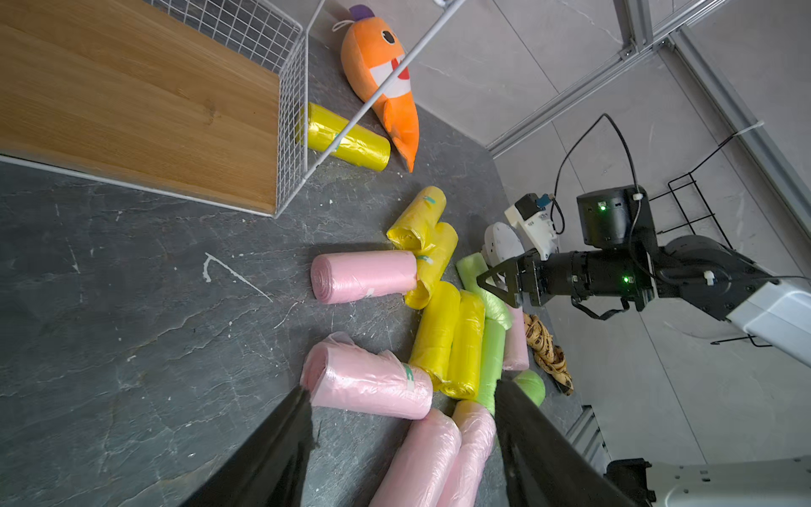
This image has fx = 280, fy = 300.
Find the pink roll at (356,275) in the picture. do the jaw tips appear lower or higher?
In the picture, the jaw tips appear lower than the pink roll at (356,275).
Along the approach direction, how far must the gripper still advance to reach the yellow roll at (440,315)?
Around 23.1 cm to go.
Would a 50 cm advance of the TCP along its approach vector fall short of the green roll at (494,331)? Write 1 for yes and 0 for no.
0
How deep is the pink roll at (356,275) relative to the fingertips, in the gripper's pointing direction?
The pink roll at (356,275): 19.1 cm.
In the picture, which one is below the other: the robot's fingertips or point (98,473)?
Point (98,473) appears below the robot's fingertips in the picture.
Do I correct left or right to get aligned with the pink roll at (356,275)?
Left, no doubt.
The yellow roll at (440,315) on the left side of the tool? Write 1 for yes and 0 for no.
0
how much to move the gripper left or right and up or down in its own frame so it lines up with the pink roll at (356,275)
To line the gripper up with the pink roll at (356,275) in its own frame, it should move 5.1 cm left and 7.7 cm down.
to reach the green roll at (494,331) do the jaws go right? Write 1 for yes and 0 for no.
1
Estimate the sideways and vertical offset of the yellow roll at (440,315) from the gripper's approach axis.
It's 4.8 cm right and 16.2 cm down in the gripper's frame.
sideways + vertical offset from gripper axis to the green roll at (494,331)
To line the gripper up with the green roll at (494,331) in its own frame, it should move 14.1 cm right and 23.0 cm down.
